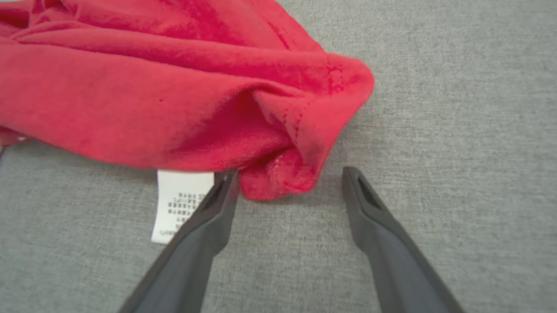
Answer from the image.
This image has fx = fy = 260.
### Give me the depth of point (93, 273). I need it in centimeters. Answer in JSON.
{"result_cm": 11.4}

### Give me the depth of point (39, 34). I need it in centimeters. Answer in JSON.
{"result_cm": 13.5}

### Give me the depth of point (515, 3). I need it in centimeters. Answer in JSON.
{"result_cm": 14.6}

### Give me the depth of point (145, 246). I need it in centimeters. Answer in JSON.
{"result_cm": 11.3}

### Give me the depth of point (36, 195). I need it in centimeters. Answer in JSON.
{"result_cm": 14.3}

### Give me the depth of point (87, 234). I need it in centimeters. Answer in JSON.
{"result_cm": 12.4}

